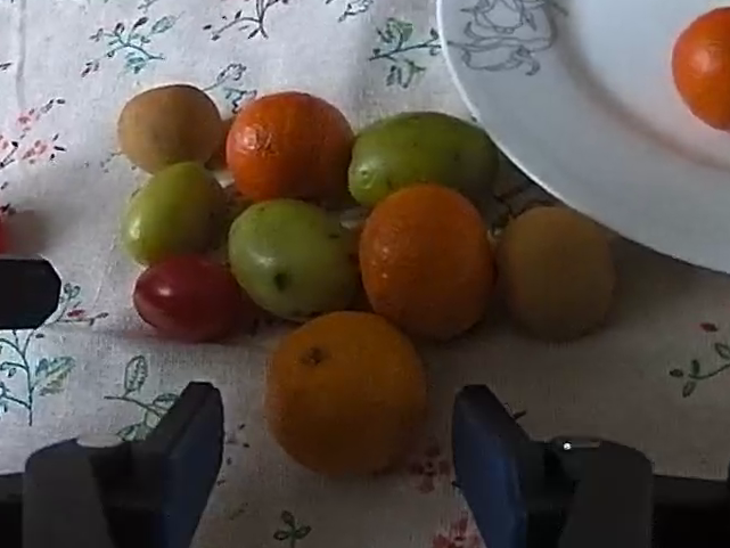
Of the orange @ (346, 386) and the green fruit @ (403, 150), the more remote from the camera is the green fruit.
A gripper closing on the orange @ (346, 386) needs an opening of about three centimetres.
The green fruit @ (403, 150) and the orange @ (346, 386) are six centimetres apart.
